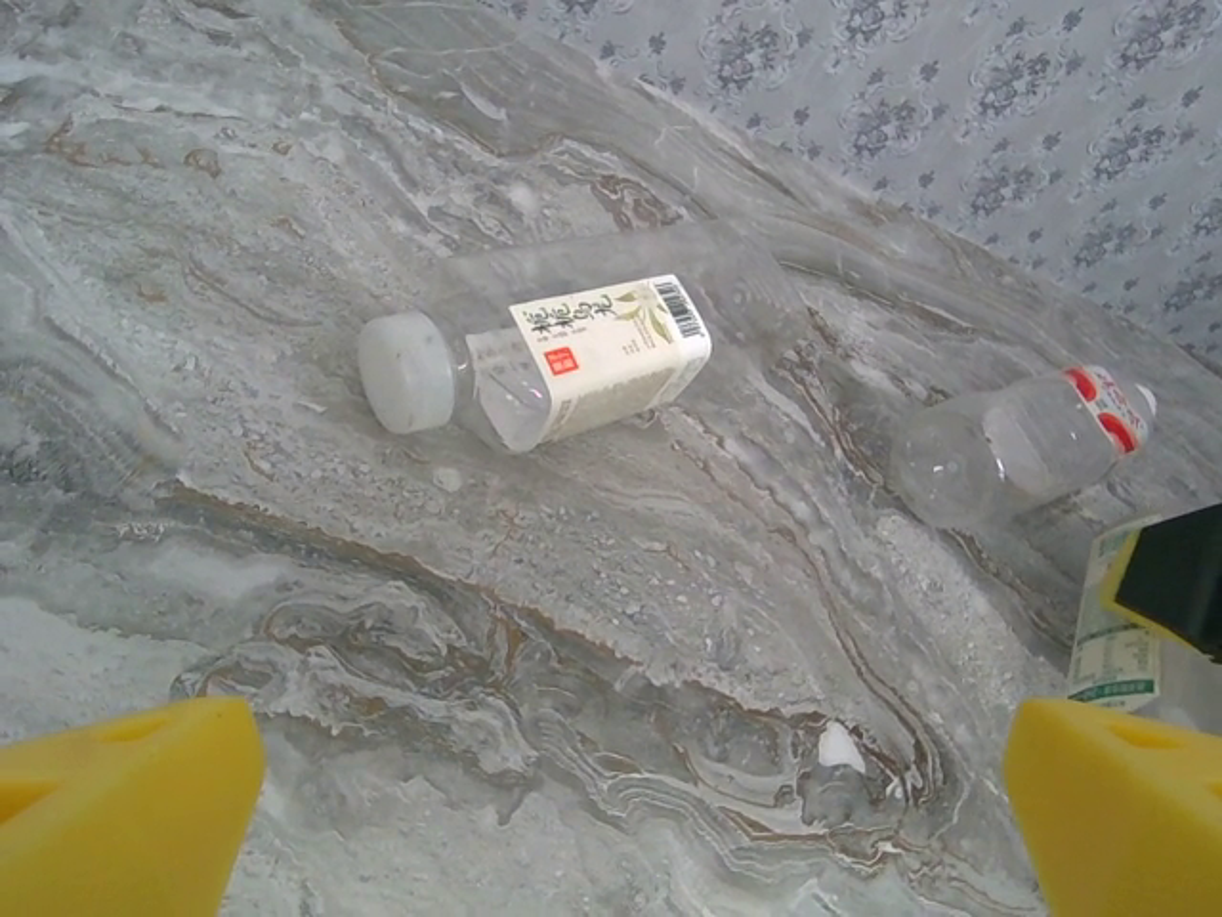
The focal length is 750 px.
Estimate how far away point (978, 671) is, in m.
0.338
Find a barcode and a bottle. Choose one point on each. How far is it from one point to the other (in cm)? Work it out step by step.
Barcode: pixel (676, 304), depth ≈ 29.9 cm
Bottle: pixel (986, 457), depth ≈ 33.2 cm
Gap across the image ≈ 15.3 cm
Depth gap = 33.2 - 29.9 = 3.3 cm
Total distance = sqrt(gap across the image^2 + depth gap^2) = sqrt(15.3^2 + 3.3^2) = 15.7 cm
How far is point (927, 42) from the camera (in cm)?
48.9
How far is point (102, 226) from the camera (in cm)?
26.5
